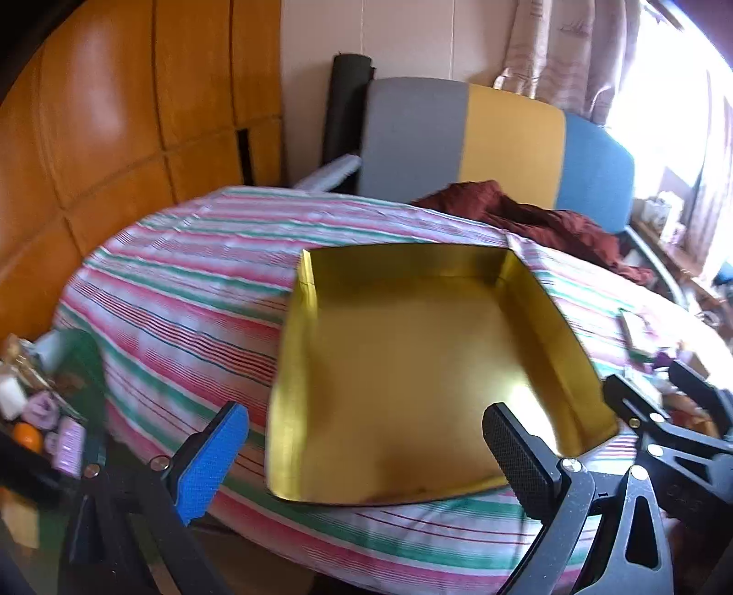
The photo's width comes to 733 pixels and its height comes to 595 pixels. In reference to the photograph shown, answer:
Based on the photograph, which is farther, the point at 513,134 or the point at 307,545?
the point at 513,134

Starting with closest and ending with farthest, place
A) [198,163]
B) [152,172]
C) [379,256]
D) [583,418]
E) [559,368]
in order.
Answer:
1. [583,418]
2. [559,368]
3. [379,256]
4. [152,172]
5. [198,163]

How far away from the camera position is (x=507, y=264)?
0.330m

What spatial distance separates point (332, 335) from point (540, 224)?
0.587 metres

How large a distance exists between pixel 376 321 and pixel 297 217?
0.314 meters

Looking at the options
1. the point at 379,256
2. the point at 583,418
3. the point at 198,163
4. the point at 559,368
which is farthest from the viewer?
the point at 198,163

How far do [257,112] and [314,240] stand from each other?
1.030 m

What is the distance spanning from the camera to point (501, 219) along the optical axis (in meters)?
0.564

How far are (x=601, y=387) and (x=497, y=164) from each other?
3.050ft

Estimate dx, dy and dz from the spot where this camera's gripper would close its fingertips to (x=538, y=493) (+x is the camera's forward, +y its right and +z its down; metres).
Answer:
(-0.071, 0.052, 0.017)

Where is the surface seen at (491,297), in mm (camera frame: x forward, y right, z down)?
(323, 158, -26)

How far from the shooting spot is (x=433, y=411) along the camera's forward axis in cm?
22.1

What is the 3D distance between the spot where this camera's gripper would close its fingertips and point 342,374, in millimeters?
118

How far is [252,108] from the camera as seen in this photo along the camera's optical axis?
2.980ft

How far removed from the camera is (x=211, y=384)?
0.773 ft

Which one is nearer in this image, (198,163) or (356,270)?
(356,270)

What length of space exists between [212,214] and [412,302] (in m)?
0.504

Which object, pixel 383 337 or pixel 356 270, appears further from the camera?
pixel 356 270

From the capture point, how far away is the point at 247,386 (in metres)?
0.238

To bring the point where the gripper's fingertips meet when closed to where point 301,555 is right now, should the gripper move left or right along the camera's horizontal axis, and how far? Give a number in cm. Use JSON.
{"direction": "left", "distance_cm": 4.4}

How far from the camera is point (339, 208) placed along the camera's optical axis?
1.723 ft

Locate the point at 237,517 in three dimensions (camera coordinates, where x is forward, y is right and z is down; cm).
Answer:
(15.5, -9.4, 14.7)

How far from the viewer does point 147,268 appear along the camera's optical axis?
39.0 cm

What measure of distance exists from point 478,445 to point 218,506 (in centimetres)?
21.2

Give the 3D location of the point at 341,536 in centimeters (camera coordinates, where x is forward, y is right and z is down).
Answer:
(15.2, -1.6, 15.1)

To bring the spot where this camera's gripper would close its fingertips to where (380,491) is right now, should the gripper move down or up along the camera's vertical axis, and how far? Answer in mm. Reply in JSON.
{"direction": "down", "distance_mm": 89}

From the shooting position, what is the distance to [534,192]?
0.828 m
